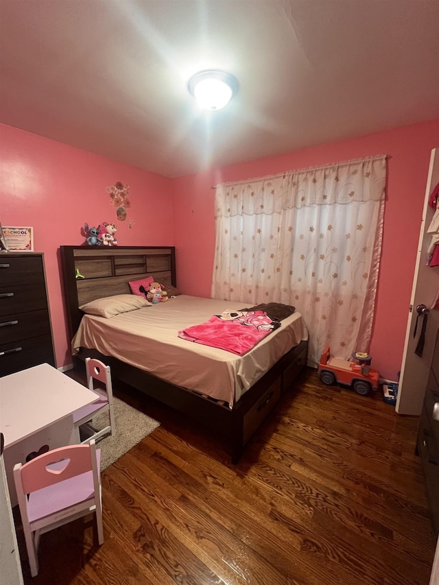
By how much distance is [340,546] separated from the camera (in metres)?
1.22

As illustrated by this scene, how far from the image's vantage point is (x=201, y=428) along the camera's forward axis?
6.59 feet

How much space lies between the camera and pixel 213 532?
1.28m

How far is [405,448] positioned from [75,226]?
372cm

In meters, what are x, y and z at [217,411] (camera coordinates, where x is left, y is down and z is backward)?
(0.01, 0.82, -1.70)

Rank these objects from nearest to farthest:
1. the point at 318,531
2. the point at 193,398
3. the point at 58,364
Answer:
the point at 318,531
the point at 193,398
the point at 58,364

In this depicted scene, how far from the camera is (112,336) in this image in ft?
7.84

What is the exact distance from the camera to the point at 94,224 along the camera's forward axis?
2988mm

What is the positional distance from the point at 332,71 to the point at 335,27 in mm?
322

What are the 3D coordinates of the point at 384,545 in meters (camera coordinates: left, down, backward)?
(-0.83, 1.27, -1.22)

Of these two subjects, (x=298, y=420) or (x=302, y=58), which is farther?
(x=298, y=420)

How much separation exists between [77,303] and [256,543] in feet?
8.69

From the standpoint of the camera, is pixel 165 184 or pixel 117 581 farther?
pixel 165 184

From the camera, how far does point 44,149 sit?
2496 mm

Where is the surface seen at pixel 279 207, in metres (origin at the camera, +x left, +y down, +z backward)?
(-0.72, -1.02, -2.92)

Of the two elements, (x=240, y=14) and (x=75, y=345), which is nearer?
(x=240, y=14)

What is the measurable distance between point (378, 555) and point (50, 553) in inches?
62.6

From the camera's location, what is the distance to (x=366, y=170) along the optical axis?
7.90 ft

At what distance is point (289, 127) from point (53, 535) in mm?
3315

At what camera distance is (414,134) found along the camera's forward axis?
7.16 feet

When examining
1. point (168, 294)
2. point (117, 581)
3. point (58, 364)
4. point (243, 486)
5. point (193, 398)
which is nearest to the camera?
point (117, 581)

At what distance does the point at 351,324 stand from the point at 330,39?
91.8 inches

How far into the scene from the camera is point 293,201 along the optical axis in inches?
111
